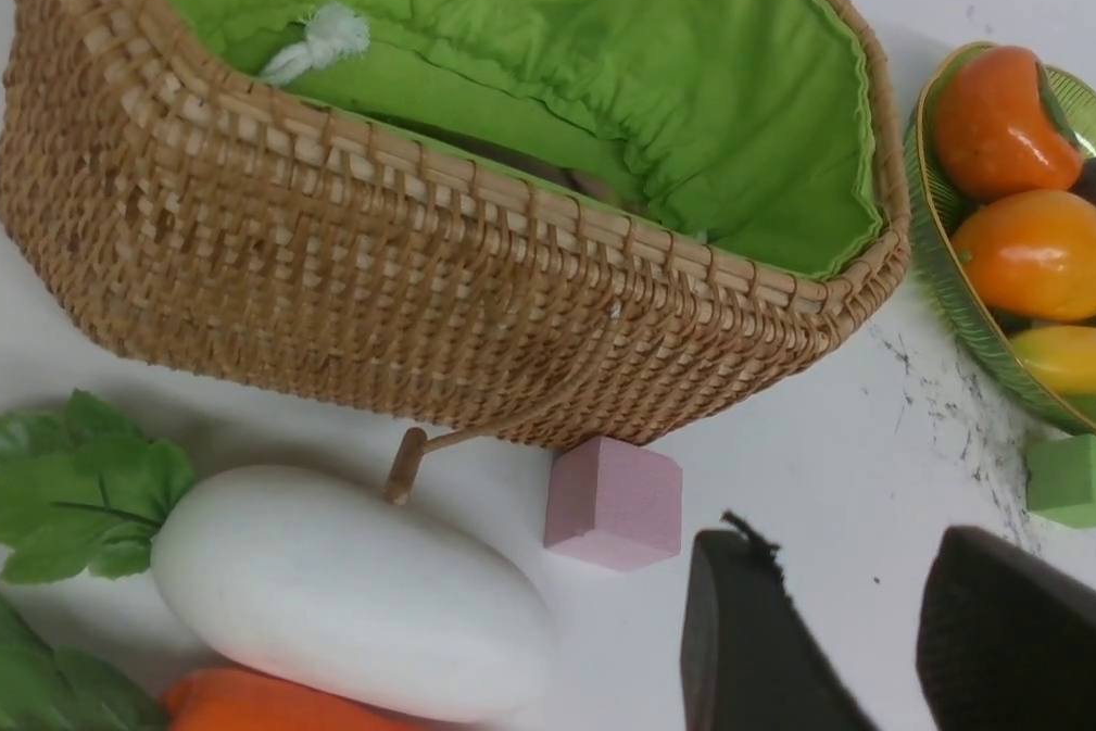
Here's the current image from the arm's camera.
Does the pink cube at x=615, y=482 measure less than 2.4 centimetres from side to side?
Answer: No
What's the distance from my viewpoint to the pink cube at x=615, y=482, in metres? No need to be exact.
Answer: 0.34
